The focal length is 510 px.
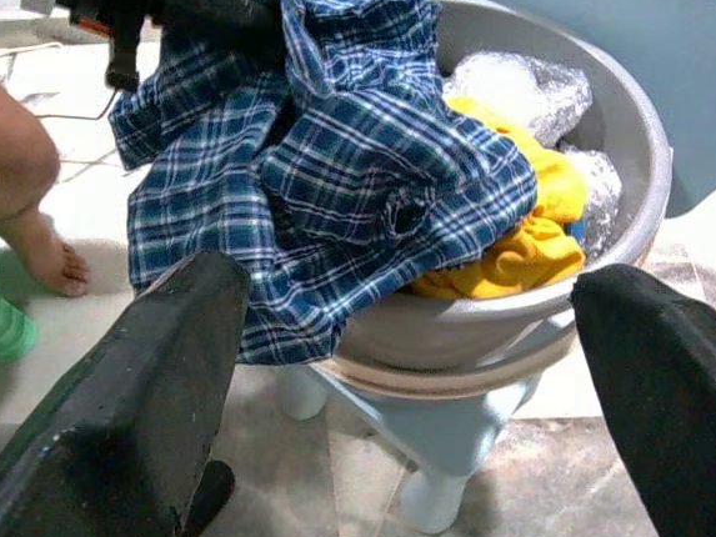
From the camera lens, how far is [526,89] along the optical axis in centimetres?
40.6

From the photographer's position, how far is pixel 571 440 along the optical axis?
0.80 meters

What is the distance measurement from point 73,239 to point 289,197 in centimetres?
95.6

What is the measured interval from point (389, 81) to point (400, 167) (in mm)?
75

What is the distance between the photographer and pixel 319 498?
75.9 cm

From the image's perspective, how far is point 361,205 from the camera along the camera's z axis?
0.25 metres

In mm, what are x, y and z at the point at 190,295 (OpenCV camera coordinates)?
(-26, 4, 79)

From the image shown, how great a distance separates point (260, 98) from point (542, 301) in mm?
191

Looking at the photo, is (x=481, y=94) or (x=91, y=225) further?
(x=91, y=225)

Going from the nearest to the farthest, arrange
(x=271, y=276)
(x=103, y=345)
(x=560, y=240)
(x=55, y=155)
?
1. (x=103, y=345)
2. (x=271, y=276)
3. (x=560, y=240)
4. (x=55, y=155)

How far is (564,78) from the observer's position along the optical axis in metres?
0.41

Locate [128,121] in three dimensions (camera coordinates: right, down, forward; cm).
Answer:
(-14.5, -9.3, 32.4)

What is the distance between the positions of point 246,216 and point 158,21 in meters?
0.11

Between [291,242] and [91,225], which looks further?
[91,225]

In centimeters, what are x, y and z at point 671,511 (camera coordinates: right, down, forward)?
(4.6, 3.5, 7.3)

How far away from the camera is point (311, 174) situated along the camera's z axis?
242 millimetres

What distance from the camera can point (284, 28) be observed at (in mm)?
250

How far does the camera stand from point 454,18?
17.81 inches

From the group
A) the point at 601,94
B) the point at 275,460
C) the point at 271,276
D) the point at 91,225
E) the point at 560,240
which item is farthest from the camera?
the point at 91,225

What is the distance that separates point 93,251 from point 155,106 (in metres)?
0.81

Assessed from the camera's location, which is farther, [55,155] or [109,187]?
[109,187]

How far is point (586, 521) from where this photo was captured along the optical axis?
2.392 ft

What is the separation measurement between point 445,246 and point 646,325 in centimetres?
17.9
